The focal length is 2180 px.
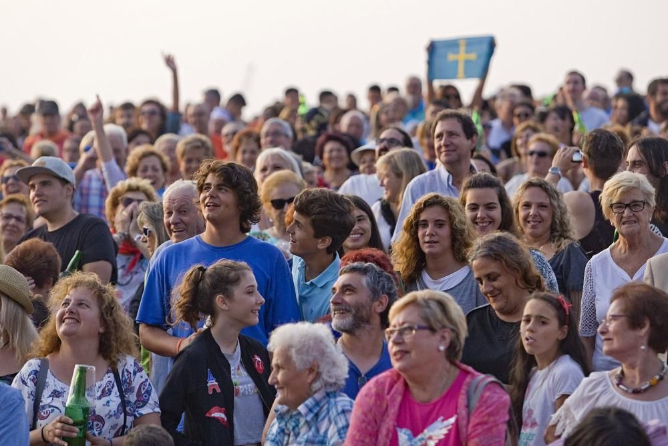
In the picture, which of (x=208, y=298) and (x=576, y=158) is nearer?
(x=208, y=298)

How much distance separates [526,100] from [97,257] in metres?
12.5

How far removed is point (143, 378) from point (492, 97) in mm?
25826

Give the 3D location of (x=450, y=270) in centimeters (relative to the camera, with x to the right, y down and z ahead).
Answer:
(72, 29, 1337)

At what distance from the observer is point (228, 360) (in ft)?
38.5

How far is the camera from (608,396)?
32.5 ft

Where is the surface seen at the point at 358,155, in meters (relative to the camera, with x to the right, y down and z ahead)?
(0.24, -0.66, 21.22)

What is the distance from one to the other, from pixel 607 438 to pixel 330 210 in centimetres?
491

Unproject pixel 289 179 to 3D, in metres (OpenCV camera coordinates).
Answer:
(-0.34, -0.33, 16.48)

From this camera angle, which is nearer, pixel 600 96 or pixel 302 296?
pixel 302 296

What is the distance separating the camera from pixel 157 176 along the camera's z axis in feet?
67.0

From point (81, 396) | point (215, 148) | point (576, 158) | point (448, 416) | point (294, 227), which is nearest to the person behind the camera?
point (448, 416)

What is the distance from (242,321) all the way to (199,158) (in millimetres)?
9030

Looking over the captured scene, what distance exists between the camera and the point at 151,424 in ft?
36.1

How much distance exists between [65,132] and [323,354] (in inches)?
822

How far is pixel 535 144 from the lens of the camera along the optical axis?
64.2 ft

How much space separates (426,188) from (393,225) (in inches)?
36.8

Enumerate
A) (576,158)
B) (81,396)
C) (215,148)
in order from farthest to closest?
(215,148) → (576,158) → (81,396)

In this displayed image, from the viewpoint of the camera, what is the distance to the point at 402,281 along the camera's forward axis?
13.6 m

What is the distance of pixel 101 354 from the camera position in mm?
11992

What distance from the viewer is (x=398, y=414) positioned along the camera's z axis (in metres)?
9.41

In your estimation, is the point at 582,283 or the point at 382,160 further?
the point at 382,160

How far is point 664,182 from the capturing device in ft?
49.6
